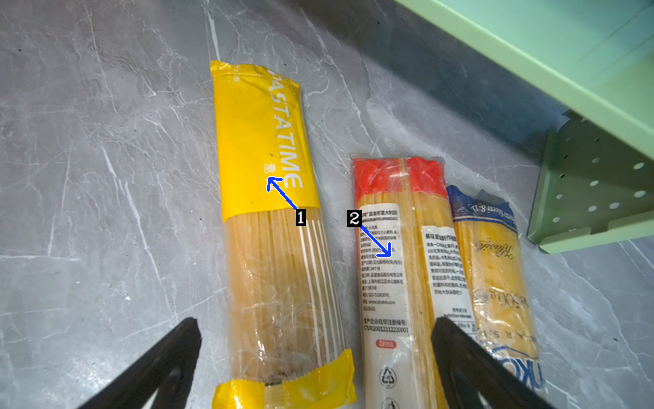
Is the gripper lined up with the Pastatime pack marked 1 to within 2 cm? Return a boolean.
false

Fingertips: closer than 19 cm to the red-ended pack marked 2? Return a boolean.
true

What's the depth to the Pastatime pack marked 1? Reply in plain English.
It's 18.3 cm away.

